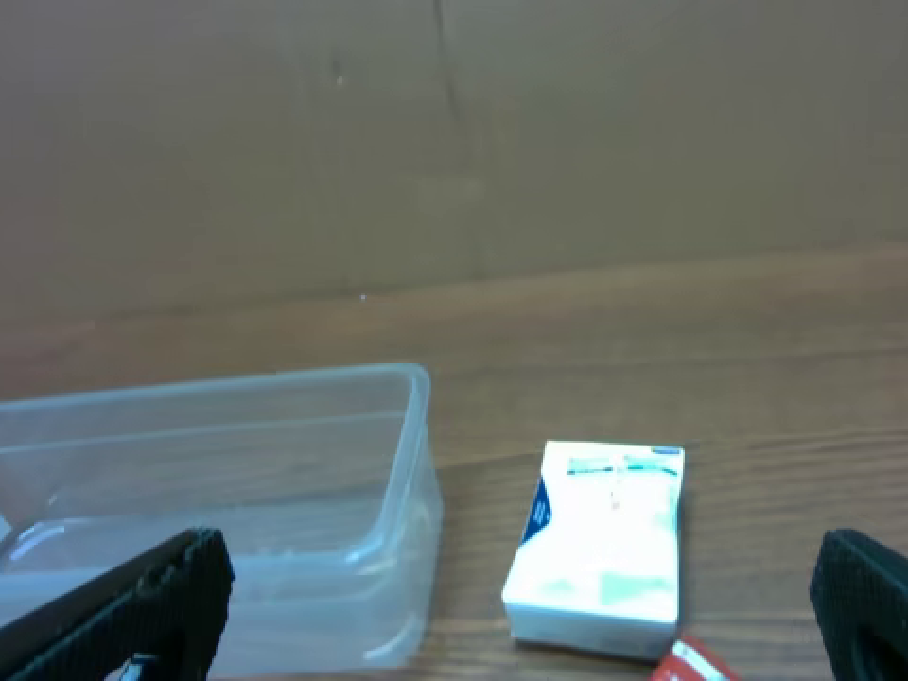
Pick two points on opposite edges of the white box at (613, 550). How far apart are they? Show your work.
Physical size ~ 7.6 cm
Edges: (521, 545), (678, 554)
Size in pixels = sqrt((678 - 521)**2 + (554 - 545)**2) = 157 px
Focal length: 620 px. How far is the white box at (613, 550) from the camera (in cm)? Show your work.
Distance from the camera = focal length * physical size / size in pixels = 620 * 7.6 / 157 = 30.0 cm
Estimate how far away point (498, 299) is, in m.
0.601
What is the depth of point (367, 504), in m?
0.400
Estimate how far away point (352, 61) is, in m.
0.541
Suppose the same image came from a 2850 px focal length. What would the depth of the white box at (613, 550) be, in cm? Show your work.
Distance from the camera = focal length * physical size / size in pixels = 2850 * 7.6 / 157 = 138.0 cm
